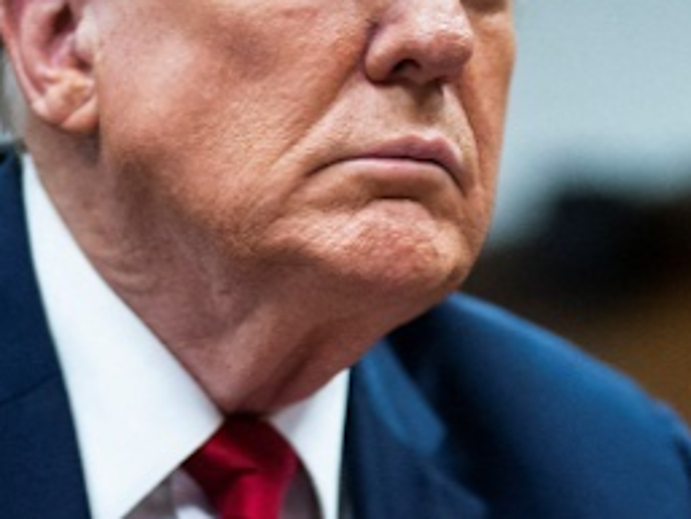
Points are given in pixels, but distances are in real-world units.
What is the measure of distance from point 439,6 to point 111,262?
44 cm

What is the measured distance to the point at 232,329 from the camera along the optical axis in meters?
4.10

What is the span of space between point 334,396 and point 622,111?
1314 centimetres

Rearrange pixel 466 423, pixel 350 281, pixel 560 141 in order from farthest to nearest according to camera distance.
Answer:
pixel 560 141
pixel 466 423
pixel 350 281

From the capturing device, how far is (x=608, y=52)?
17.5 meters

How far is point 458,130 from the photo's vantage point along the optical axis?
3.99 meters

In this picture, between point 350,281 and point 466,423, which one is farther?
point 466,423

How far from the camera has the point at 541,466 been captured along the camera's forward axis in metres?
4.51

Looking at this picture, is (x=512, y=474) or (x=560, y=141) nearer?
(x=512, y=474)

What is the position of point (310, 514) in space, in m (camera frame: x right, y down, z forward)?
(-0.03, 0.21, 4.28)

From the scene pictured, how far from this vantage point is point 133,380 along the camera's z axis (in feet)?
13.6

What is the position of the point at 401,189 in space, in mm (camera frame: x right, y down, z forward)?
(43, -53, 3908)

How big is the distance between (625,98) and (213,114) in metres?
13.5

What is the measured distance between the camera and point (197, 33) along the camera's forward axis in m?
3.96

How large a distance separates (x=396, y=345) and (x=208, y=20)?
2.72 feet

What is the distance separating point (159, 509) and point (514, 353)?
2.14 ft

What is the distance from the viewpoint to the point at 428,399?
15.2ft

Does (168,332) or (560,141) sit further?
(560,141)

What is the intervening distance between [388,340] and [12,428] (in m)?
0.76

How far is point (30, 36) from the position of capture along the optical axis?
424 centimetres

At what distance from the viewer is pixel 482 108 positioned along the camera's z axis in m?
4.06

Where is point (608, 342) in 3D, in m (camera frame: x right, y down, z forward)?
(0.91, 0.29, 17.85)

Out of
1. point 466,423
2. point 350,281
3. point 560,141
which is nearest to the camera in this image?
point 350,281
